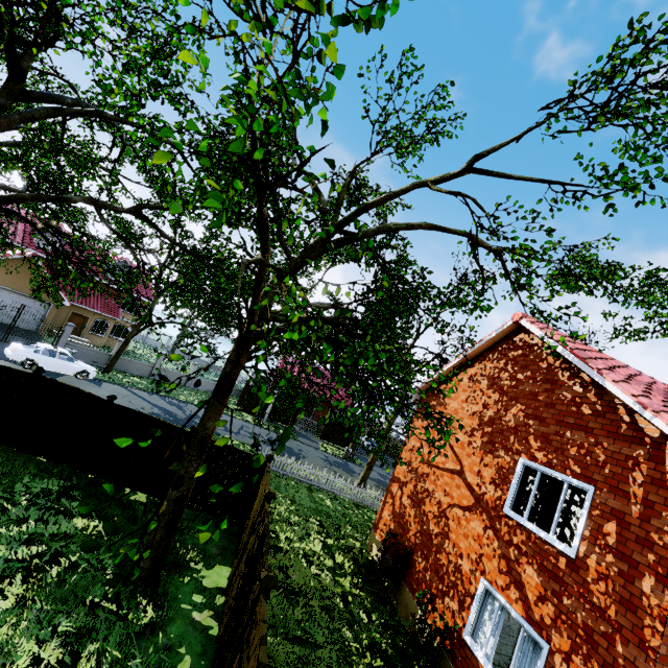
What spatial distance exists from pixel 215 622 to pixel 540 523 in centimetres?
837

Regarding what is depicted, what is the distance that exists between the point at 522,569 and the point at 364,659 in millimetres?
4378

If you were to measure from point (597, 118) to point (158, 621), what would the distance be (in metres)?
13.3

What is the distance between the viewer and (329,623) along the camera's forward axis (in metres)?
8.66

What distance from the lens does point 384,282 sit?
3.56 m

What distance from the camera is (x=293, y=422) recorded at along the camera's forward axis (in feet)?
112

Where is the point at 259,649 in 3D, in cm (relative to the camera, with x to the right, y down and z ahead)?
(-94, 397, 420)

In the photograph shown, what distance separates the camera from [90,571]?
7172mm

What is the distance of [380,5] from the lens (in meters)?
2.57

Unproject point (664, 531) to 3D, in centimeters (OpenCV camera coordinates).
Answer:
(525, 315, 531)

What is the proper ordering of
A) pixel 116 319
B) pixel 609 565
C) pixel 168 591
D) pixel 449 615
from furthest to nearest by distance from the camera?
pixel 116 319
pixel 449 615
pixel 168 591
pixel 609 565

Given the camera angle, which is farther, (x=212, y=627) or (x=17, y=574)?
(x=212, y=627)

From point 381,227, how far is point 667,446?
7847 mm

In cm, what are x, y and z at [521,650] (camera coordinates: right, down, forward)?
(377, 638, 673)

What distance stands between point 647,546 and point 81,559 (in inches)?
439

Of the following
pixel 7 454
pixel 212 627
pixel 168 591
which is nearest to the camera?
pixel 212 627

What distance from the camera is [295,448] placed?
89.1 ft

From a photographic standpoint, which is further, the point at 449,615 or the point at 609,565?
the point at 449,615

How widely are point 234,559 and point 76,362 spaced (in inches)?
717

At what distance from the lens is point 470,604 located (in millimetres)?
8102

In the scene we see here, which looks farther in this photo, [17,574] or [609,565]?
[17,574]

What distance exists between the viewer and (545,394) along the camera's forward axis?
8.62 metres

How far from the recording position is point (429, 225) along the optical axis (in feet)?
33.1
